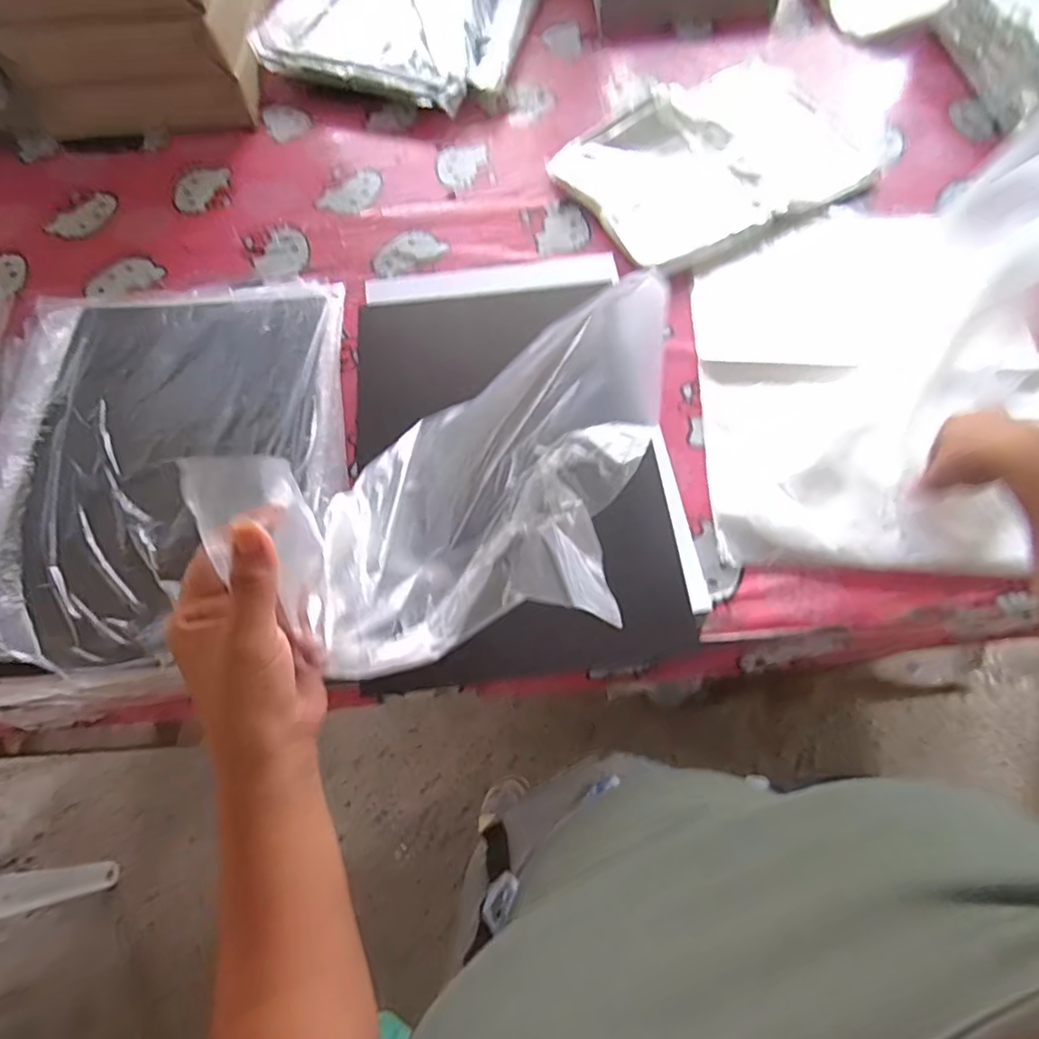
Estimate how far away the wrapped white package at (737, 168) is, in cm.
71.3
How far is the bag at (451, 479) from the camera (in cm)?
35.3
